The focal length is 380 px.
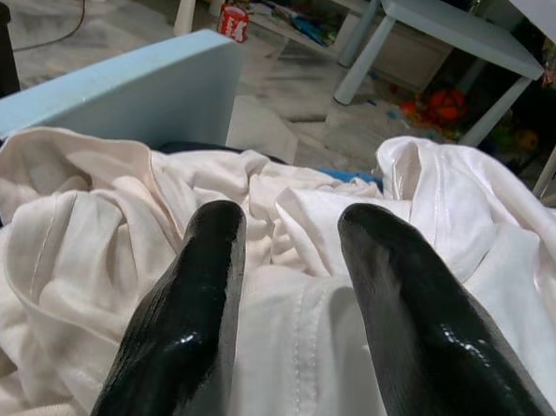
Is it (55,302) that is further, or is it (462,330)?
(55,302)

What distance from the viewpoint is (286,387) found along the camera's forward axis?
10.5cm

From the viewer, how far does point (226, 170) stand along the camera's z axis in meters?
0.250

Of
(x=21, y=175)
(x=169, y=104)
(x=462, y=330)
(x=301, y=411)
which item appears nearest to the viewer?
(x=462, y=330)

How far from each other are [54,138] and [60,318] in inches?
3.36

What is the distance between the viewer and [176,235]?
161 mm

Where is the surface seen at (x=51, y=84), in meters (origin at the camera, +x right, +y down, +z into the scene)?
(-0.126, -0.069, 0.209)

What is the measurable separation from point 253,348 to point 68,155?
0.377ft

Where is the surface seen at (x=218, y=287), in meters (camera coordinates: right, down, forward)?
(-0.010, 0.013, 0.063)

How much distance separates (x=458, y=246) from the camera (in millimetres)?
162

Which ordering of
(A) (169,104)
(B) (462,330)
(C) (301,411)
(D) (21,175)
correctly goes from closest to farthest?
1. (B) (462,330)
2. (C) (301,411)
3. (D) (21,175)
4. (A) (169,104)

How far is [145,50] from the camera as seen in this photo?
10.55 inches

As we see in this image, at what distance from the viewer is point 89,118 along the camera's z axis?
21.3cm

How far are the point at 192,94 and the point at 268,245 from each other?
0.577 feet

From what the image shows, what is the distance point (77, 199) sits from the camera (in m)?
0.133

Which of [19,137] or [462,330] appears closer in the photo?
[462,330]

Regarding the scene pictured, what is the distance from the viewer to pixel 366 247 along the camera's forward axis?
3.36 inches

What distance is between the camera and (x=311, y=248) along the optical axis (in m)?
0.178

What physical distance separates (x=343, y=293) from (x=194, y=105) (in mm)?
255

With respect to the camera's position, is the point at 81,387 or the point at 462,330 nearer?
the point at 462,330

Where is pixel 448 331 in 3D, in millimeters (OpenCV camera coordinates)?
(27, 20, 61)

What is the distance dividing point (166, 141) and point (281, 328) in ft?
0.748
